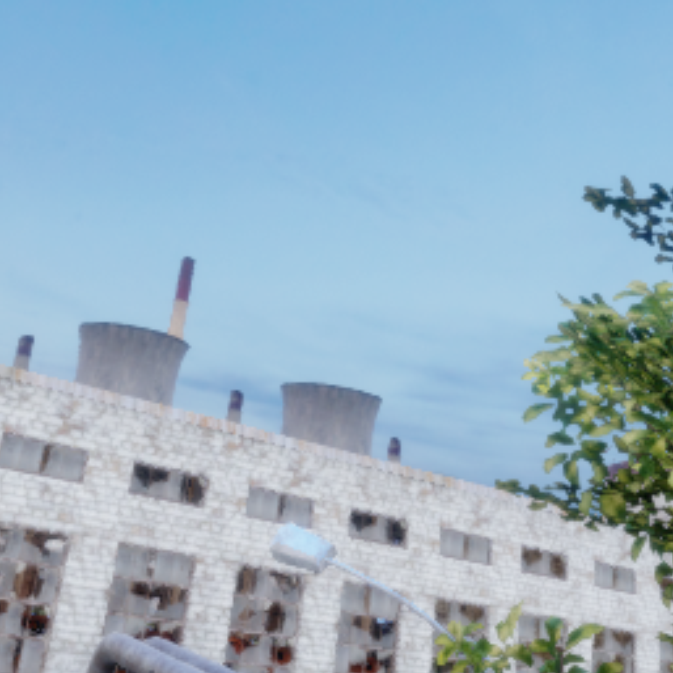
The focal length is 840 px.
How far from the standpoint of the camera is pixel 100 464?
2633cm

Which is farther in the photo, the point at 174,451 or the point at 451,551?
the point at 451,551

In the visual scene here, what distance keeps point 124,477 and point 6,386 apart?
491 cm

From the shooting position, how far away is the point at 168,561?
4741cm

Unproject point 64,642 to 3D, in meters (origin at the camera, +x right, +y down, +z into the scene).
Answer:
(-8.28, 9.11, 25.09)

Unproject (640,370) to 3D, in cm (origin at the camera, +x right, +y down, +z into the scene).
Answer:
(139, 14, 446)

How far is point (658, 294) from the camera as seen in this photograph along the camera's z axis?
4.10 m

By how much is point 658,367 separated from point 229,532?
25839 mm

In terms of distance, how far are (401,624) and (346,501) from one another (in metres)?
4.97

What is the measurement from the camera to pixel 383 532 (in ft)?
188

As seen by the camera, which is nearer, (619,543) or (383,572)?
(383,572)

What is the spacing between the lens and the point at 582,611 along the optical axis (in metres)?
39.7

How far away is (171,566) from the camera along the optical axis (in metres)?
47.5

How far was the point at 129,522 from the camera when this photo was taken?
26802 mm

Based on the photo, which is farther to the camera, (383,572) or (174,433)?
(383,572)

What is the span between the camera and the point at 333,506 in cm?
3203

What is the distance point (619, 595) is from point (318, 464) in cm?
1705

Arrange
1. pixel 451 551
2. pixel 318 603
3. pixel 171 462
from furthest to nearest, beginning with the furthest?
pixel 451 551, pixel 318 603, pixel 171 462

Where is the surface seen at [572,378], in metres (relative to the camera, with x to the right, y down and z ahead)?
(1.28, 0.21, 5.25)

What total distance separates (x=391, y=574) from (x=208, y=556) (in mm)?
7946

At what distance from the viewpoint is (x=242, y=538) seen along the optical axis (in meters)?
29.4

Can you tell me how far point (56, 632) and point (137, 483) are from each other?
21838 millimetres

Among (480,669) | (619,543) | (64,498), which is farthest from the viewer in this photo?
(619,543)
